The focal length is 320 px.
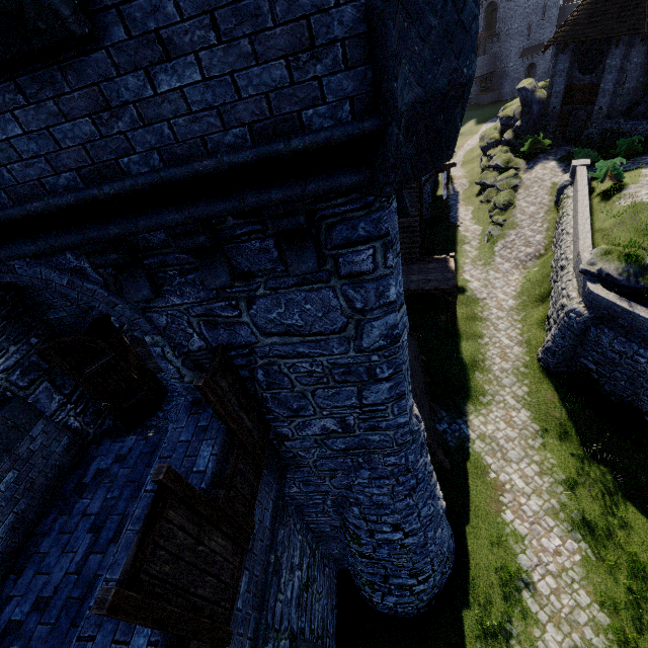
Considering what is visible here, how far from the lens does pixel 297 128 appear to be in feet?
7.65

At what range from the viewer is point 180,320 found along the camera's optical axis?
4.29 metres

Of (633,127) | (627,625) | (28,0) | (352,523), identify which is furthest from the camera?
(633,127)

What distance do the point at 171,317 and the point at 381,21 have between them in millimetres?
3729

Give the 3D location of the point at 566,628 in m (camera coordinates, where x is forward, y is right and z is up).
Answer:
(9.96, 7.46, -9.35)

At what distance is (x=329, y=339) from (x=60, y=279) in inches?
132

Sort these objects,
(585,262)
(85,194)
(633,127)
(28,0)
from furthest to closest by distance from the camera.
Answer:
1. (633,127)
2. (585,262)
3. (85,194)
4. (28,0)

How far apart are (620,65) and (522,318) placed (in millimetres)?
21625

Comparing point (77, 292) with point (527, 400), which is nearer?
point (77, 292)

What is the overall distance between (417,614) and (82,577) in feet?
36.0

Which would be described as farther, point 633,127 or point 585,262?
point 633,127

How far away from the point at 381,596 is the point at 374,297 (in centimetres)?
1130

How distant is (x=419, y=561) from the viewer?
29.8 feet

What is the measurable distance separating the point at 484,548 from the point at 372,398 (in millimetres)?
10945

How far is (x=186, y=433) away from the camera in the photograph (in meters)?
4.87

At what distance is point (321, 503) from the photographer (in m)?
8.17

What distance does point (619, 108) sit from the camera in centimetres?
2512

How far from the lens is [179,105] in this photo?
89.8 inches

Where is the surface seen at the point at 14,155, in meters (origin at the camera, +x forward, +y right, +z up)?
(2.56, -2.45, 1.33)

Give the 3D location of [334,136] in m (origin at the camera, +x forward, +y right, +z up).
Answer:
(2.30, 0.08, 1.33)

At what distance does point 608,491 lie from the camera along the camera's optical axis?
12273 millimetres

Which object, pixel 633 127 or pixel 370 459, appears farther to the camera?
pixel 633 127

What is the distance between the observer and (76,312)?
5.71 m
